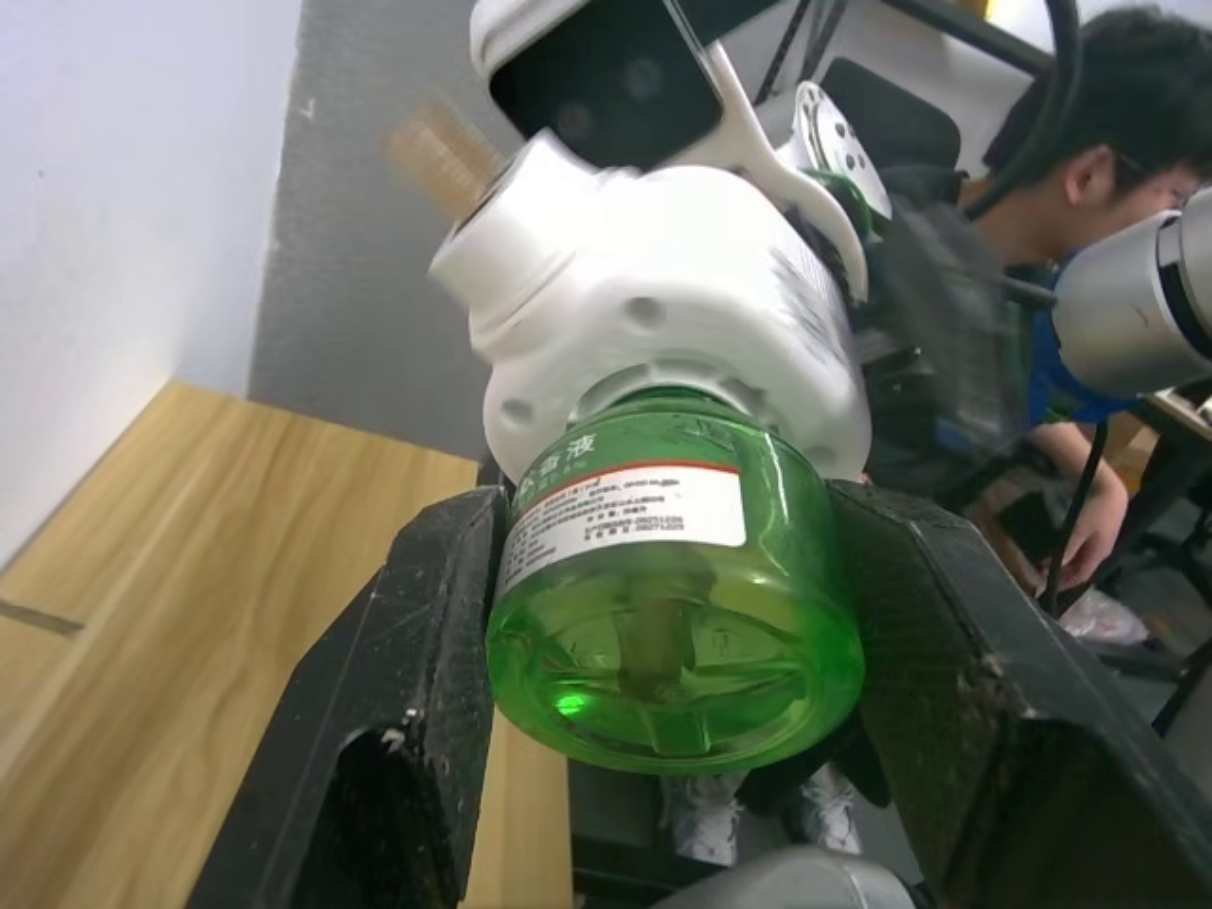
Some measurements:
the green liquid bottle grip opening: 0.039 meters
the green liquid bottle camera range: 0.080 meters
